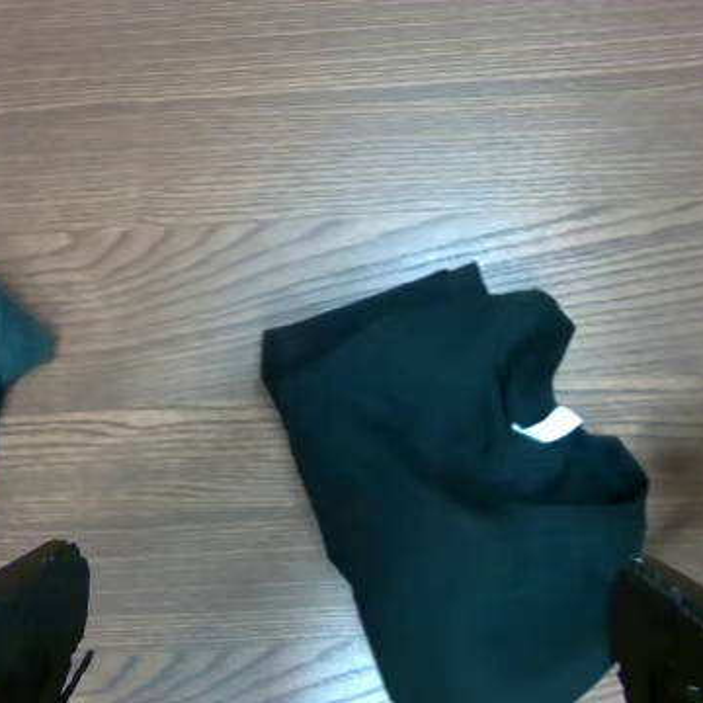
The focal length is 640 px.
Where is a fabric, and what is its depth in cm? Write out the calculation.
Location: (483, 520)
Opposite edges: (326, 550), (619, 442)
Span in pixels = sqrt((619 - 326)^2 + (550 - 442)^2) = 312 px
True span ≈ 20.7 cm
Depth = focal length * true span / span in pixels = 640 * 20.7 / 312 = 42.5 cm
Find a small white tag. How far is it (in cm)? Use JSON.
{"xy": [553, 428], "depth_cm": 40.9}
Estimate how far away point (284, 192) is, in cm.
43.7
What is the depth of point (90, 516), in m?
0.420
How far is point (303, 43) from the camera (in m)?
0.444
